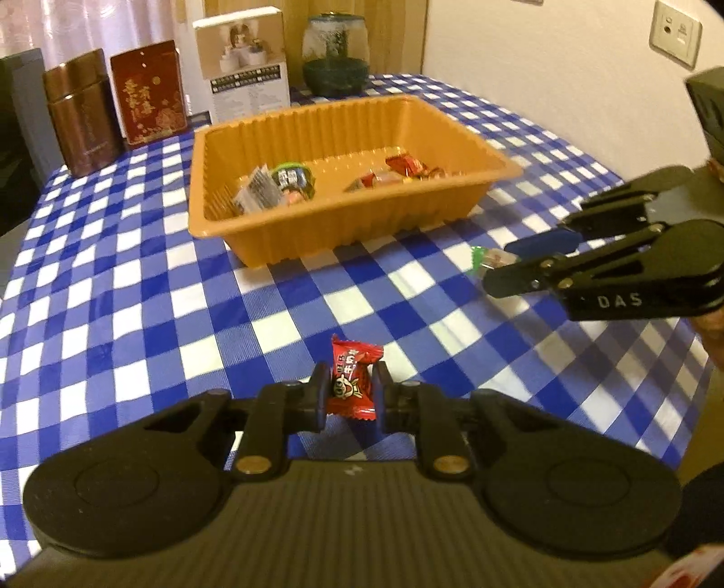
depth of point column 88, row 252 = 27 cm
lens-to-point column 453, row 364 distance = 21 cm
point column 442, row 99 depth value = 58 cm
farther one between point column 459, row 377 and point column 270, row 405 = point column 459, row 377
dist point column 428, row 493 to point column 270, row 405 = 5 cm
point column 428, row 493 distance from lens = 5 cm
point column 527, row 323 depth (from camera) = 23 cm
